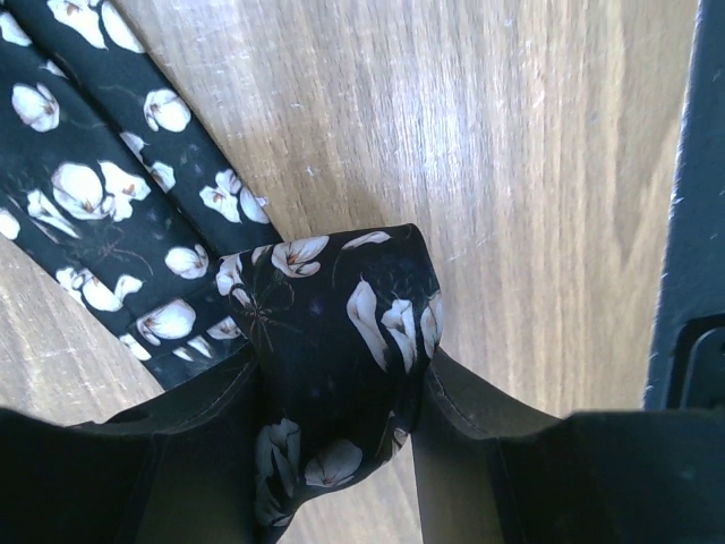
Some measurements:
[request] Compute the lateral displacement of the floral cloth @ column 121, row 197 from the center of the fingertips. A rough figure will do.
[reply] Left by 3in
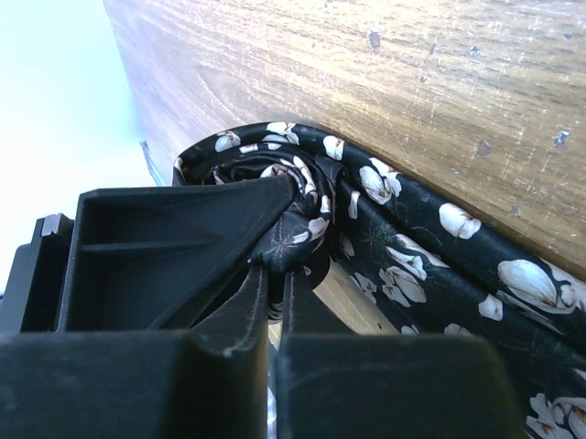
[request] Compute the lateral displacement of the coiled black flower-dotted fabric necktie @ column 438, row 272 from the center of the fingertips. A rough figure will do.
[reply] Right by 2in
